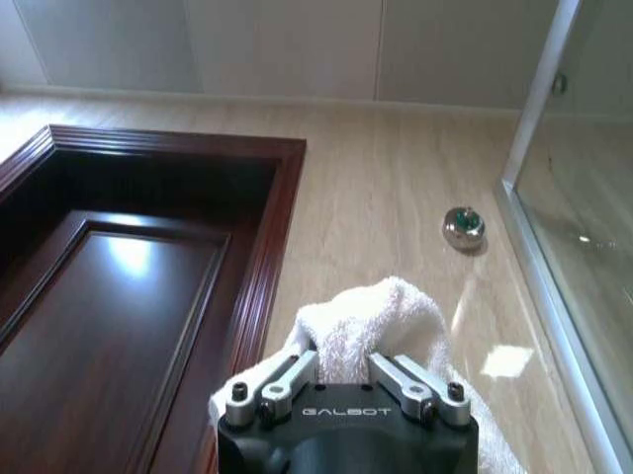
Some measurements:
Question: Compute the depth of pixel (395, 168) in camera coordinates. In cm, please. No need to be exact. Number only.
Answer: 91

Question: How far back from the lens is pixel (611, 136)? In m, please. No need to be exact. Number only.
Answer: 0.58

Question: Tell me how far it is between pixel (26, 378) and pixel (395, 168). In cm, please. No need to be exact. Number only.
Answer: 95

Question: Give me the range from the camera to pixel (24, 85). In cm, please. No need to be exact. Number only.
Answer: 125

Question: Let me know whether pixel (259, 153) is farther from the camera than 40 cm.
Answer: Yes

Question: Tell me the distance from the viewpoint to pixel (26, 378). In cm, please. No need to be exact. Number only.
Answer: 68

